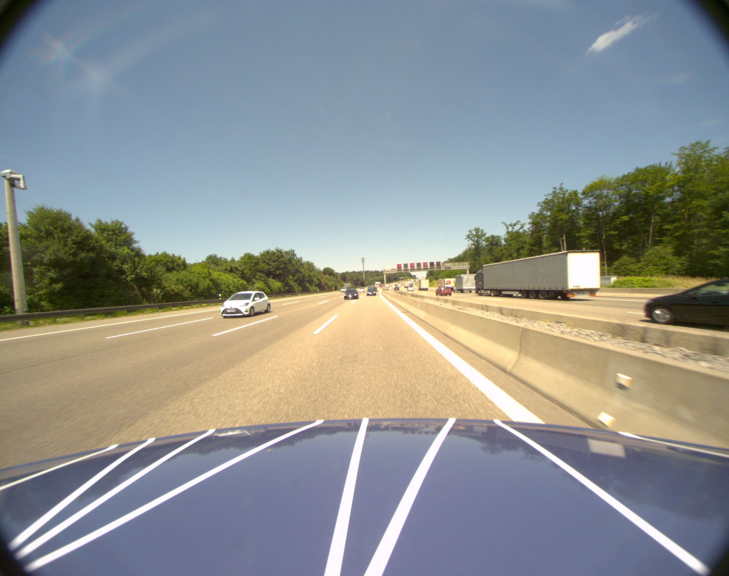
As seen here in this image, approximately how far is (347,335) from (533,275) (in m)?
23.0

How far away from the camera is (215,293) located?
120ft

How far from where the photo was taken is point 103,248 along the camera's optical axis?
22.6 metres

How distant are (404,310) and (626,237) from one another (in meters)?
84.1

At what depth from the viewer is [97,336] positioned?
10083 mm

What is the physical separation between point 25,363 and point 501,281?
111 feet

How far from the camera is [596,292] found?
60.1 feet

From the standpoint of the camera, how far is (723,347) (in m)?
6.21

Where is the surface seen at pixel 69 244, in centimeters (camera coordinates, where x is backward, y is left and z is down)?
(-1934, 2242, -352)

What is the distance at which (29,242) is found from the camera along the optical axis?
18.4 metres

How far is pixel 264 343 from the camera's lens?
26.8 ft

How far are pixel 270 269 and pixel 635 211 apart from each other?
95588mm

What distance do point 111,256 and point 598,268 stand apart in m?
41.5

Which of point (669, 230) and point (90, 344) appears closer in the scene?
point (90, 344)

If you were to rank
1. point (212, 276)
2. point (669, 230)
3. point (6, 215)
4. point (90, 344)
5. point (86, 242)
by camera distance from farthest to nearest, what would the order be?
point (669, 230) > point (212, 276) > point (86, 242) > point (6, 215) > point (90, 344)

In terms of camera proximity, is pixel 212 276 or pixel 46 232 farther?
pixel 212 276

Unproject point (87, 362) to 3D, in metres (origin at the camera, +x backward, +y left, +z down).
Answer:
(-6.37, 6.93, 1.77)

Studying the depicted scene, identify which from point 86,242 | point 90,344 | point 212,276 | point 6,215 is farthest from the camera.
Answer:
point 212,276

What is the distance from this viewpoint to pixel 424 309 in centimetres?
1155

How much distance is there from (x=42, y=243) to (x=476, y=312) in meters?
29.8

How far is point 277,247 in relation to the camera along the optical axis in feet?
220

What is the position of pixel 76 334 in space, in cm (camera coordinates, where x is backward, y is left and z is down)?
(-1088, 1231, 185)
